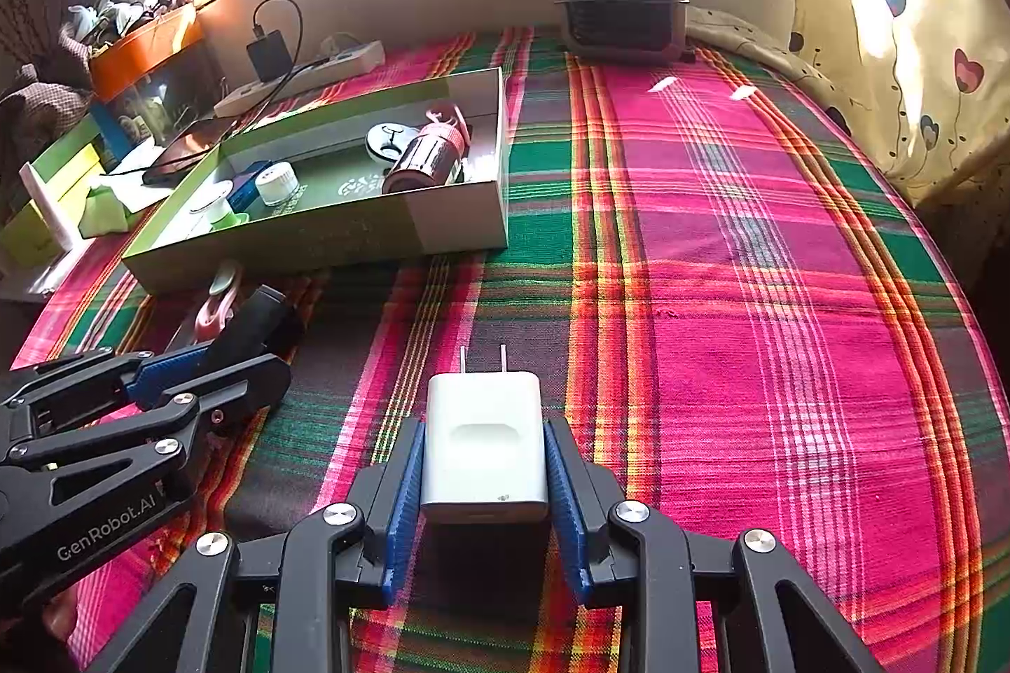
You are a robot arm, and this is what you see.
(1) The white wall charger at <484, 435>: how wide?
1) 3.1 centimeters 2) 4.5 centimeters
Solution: 1)
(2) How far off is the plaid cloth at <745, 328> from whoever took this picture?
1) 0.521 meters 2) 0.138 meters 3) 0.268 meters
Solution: 2)
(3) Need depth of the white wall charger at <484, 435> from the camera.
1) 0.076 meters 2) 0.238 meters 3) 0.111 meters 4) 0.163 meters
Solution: 3)
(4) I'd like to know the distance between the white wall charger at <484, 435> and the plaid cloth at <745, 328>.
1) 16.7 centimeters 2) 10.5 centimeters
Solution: 2)
